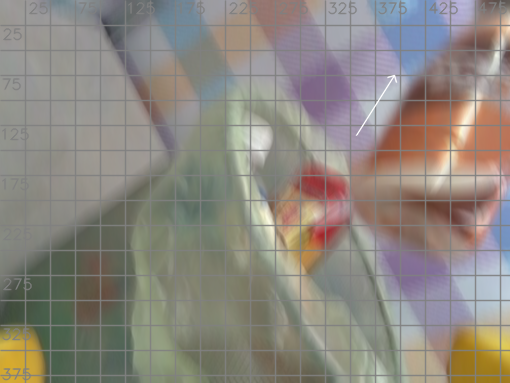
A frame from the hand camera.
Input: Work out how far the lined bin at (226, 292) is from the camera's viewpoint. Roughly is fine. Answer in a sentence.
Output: The camera is 213 millimeters from the lined bin at (226, 292).
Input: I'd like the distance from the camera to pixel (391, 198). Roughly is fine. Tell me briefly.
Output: Maybe 168 millimeters.
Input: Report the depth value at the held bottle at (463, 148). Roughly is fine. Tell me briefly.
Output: 161 millimeters or so.
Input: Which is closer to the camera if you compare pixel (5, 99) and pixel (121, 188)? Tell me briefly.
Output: Closer: pixel (5, 99)
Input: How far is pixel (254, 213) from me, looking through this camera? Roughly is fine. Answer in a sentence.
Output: Pixel (254, 213) sits about 208 millimeters away.
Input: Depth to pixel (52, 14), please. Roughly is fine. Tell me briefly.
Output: Estimated at 644 millimeters.
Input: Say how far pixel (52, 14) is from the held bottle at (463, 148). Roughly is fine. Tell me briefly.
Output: About 689 millimeters.
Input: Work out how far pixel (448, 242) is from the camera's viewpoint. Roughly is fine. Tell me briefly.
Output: About 165 millimeters from the camera.
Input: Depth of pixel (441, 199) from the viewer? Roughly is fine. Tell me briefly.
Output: 161 millimeters or so.
